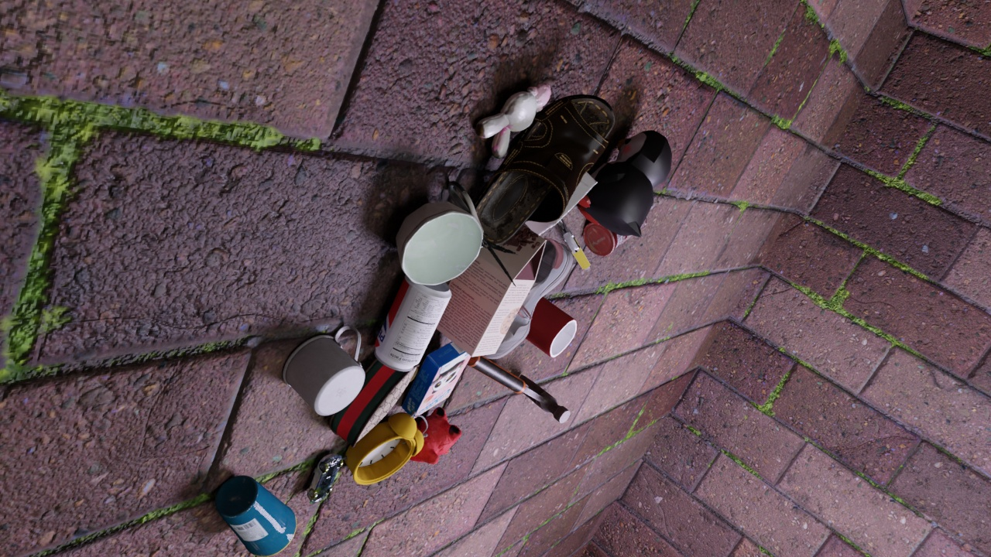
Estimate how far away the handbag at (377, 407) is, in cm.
107.7
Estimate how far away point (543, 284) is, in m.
1.14
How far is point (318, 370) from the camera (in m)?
0.89
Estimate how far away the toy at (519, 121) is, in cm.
95.3
